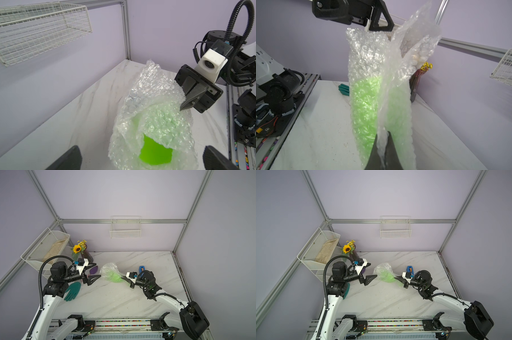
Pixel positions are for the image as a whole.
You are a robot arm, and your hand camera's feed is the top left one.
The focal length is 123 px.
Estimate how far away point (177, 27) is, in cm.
71.8
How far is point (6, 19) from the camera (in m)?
0.337
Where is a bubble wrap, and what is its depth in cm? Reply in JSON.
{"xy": [152, 93], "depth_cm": 15.1}
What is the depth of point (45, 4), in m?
0.399
